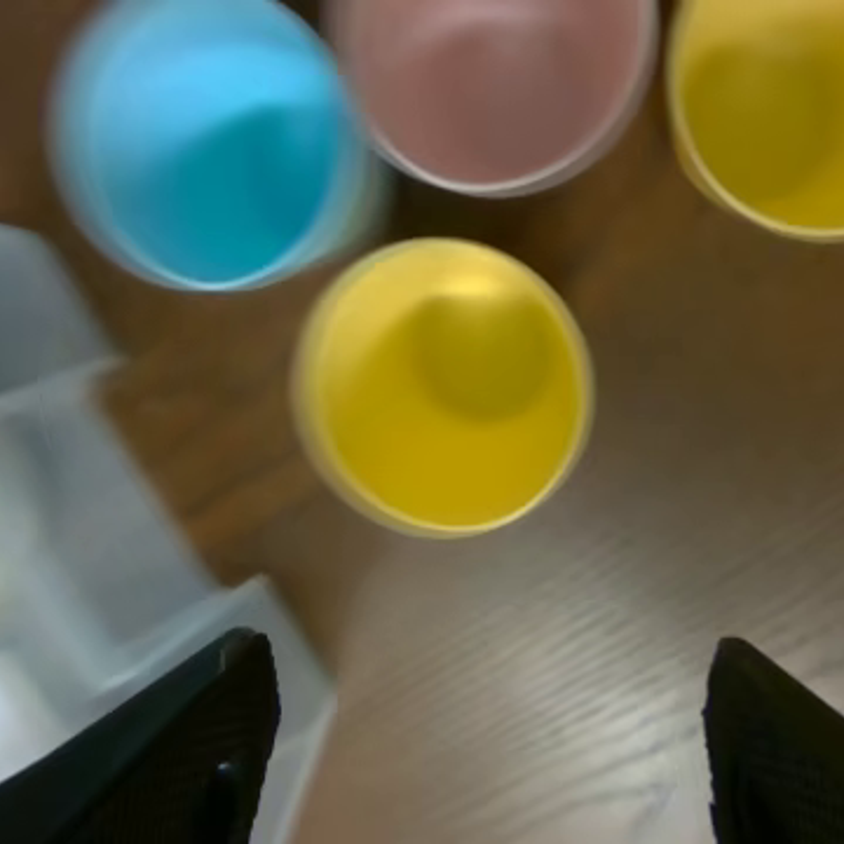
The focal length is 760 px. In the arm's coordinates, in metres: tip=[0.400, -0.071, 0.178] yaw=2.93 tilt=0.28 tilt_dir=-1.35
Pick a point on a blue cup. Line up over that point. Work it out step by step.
Blue cup: pixel (219, 174)
Where the gripper would land: (533, 476)
Offset right in the picture ≈ -0.100 m
Offset up in the picture ≈ 0.084 m
Picture right, in the arm's axes = (cos(yaw), sin(yaw)) = (cos(2.93), sin(2.93)) = (-0.978, 0.210)
Picture up, in the arm's axes = (-sin(yaw), cos(yaw)) = (-0.210, -0.978)
Move = offset right · picture right + offset up · picture up = -0.100 · (-0.978, 0.210) + 0.084 · (-0.210, -0.978) = (0.080, -0.103) m
Goal = tip + move = (0.400, -0.071) + (0.080, -0.103) = (0.480, -0.174) m
Length of the move = √(0.080² + (-0.103)²) = 0.130 m
Lined up to begin with (within 0.02 m)? 0.130 ≥ 0.02, so no
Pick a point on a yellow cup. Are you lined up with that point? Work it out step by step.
Yellow cup: pixel (444, 364)
Where the gripper would land: (533, 476)
Offset right in the picture ≈ -0.037 m
Offset up in the picture ≈ 0.023 m
Picture right, in the arm's axes = (cos(yaw), sin(yaw)) = (cos(2.93), sin(2.93)) = (-0.978, 0.210)
Picture up, in the arm's axes = (-sin(yaw), cos(yaw)) = (-0.210, -0.978)
Move = offset right · picture right + offset up · picture up = -0.037 · (-0.978, 0.210) + 0.023 · (-0.210, -0.978) = (0.031, -0.030) m
Goal = tip + move = (0.400, -0.071) + (0.031, -0.030) = (0.431, -0.101) m
Length of the move = √(0.031² + (-0.030)²) = 0.043 m
Lined up (within 0.02 m)? 0.043 ≥ 0.02, so no
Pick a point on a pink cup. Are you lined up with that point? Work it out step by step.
Pink cup: pixel (500, 83)
Where the gripper would land: (533, 476)
Offset right in the picture ≈ -0.018 m
Offset up in the picture ≈ 0.120 m
Picture right, in the arm's axes = (cos(yaw), sin(yaw)) = (cos(2.93), sin(2.93)) = (-0.978, 0.210)
Picture up, in the arm's axes = (-sin(yaw), cos(yaw)) = (-0.210, -0.978)
Move = offset right · picture right + offset up · picture up = -0.018 · (-0.978, 0.210) + 0.120 · (-0.210, -0.978) = (-0.008, -0.121) m
Goal = tip + move = (0.400, -0.071) + (-0.008, -0.121) = (0.392, -0.192) m
Length of the move = √((-0.008)² + (-0.121)²) = 0.121 m
Lined up (within 0.02 m)? 0.121 ≥ 0.02, so no
